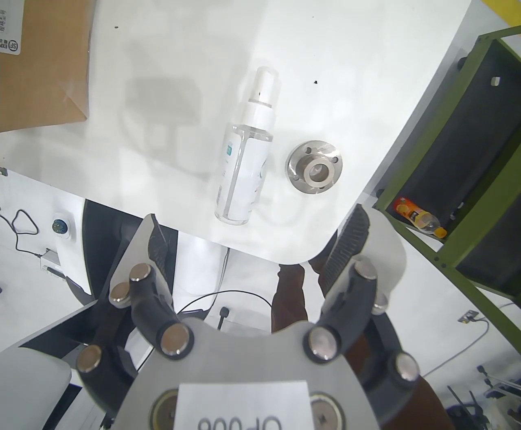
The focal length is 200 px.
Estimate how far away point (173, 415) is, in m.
0.045
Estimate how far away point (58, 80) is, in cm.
15.4
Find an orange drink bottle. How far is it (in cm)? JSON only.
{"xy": [418, 216], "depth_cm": 64.8}
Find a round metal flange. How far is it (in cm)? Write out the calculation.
Pixel: (313, 166)
Edge pixels: (291, 182), (338, 151)
Apparent size = √((338 − 291)² + (182 − 151)²) = 56 px
Physical size ≈ 5.8 cm
Distance from the camera = focal length × physical size / apparent size = 200 × 5.8 / 56 = 20.7 cm
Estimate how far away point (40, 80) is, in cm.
14.0
